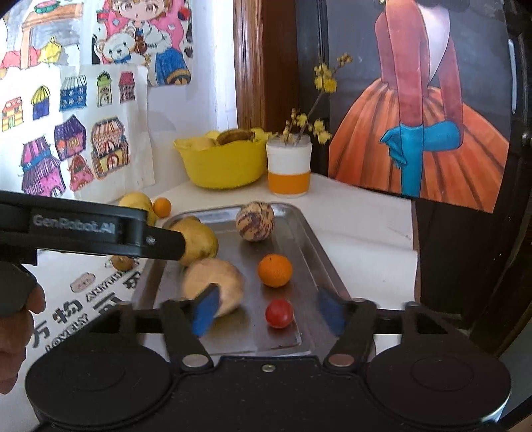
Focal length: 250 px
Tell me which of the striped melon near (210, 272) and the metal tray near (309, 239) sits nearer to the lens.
That would be the striped melon.

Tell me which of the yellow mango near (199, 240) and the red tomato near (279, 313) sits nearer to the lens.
That would be the red tomato.

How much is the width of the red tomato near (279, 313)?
About 2.4 cm, judging by the image.

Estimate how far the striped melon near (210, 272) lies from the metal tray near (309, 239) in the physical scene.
Around 14.4 cm.

